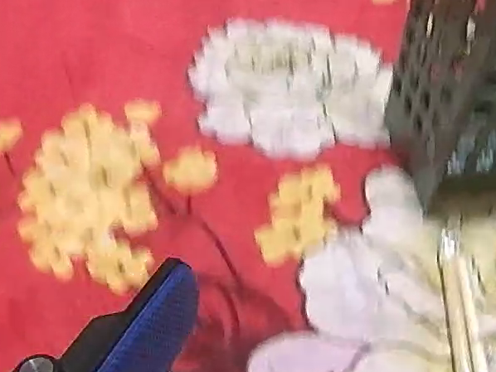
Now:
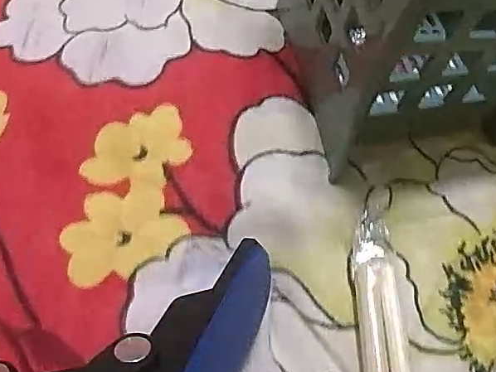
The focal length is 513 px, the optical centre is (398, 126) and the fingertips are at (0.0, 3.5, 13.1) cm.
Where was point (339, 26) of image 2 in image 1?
[428, 124]
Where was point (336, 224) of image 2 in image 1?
[428, 235]
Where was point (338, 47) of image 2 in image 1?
[427, 137]
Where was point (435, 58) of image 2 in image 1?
[481, 135]
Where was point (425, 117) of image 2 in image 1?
[481, 178]
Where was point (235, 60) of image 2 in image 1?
[362, 146]
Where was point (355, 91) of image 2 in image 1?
[437, 163]
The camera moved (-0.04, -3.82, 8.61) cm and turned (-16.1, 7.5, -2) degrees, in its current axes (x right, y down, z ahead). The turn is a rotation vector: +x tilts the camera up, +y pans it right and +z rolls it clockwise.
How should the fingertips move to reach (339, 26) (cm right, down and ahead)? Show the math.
In image 1: (428, 124)
Lens distortion: small
Corrected for the turn = (428, 124) rotated by (16.1, -7.5, 2) degrees = (363, -25)
Shift in y = -25 - 26 = -51 px
Pixels from centre = -25 - 126 = -151 px
Depth = (focal length · move down - pixels from centre · move ahead) / shift = (513 · (-3.82) - (-151) · 8.61) / (-51) = (-1959.66 - (-1300.11)) / (-51) = -659.55 / (-51) = 12.9 cm
Right of the camera = (x - centre x) · depth / focal length = (339 - 398) · 12.9 / 513 = -1.5 cm
Down from the camera = (y - centre y) · depth / focal length = (26 - 126) · 12.9 / 513 = -2.5 cm
From the fingertips = (right, down, depth) - fingertips = (-1.5, -2.5, 12.9) - (0.0, 3.5, 13.1) = (-1.5, -6.0, -0.2) cm
If I closed now, would that point be between the fingertips? no
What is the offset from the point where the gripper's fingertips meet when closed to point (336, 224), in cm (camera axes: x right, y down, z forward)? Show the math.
In image 1: (428, 235)
Lens distortion: small
Corrected for the turn = (428, 235) rotated by (16.1, -7.5, 2) degrees = (359, 89)
Shift in y = 89 - 224 = -135 px
Pixels from centre = 89 - 126 = -37 px
Depth = (focal length · move down - pixels from centre · move ahead) / shift = (513 · (-3.82) - (-37) · 8.61) / (-135) = (-1959.66 - (-318.57)) / (-135) = -1641.09 / (-135) = 12.2 cm
Right of the camera = (x - centre x) · depth / focal length = (336 - 398) · 12.2 / 513 = -1.5 cm
Down from the camera = (y - centre y) · depth / focal length = (224 - 126) · 12.2 / 513 = 2.3 cm
From the fingertips = (right, down, depth) - fingertips = (-1.5, 2.3, 12.2) - (0.0, 3.5, 13.1) = (-1.5, -1.2, -0.9) cm
If I closed now, would that point be between the fingertips? maybe
